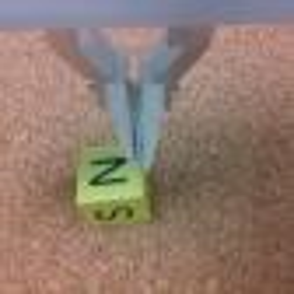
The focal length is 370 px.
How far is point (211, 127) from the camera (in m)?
0.246
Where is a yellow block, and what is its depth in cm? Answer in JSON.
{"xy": [110, 190], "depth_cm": 18.9}
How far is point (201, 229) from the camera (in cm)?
20.9
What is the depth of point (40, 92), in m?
0.283
